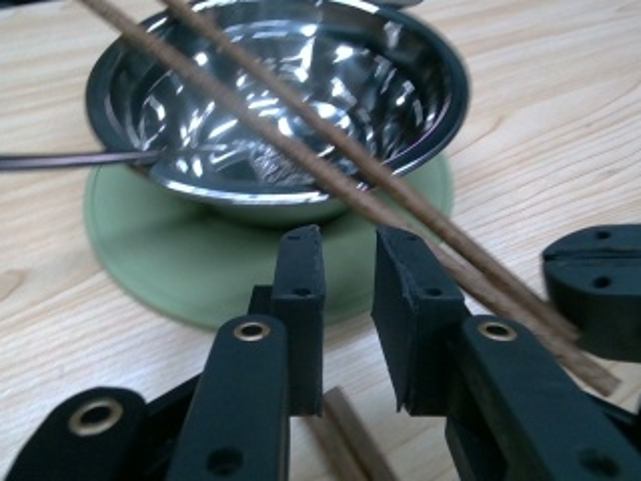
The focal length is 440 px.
Input: How far are the surface at [159, 47] and the surface at [393, 113] from each other?
Output: 9.8 cm
Input: Where along the depth axis is the thin dark utensil handle at [1, 159], counting from the camera?
Output: 9.2 cm
Input: Which has the lower depth value, the surface at [411, 303] or the surface at [393, 113]?
Output: the surface at [411, 303]
Input: Depth reading at the green mat at [181, 271]?
Output: 16.1 cm
Input: Which is farther away in this picture, the surface at [475, 283] or the surface at [159, 47]?
Output: the surface at [159, 47]
